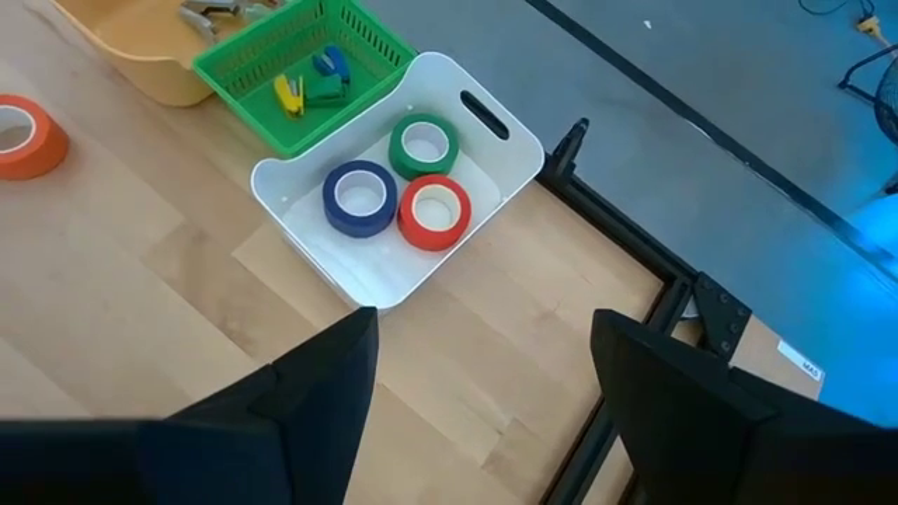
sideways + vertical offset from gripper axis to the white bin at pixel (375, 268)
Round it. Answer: Left: 3 inches and down: 4 inches
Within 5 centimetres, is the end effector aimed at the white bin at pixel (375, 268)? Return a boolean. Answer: False
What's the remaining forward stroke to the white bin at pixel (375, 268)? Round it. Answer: 10 inches
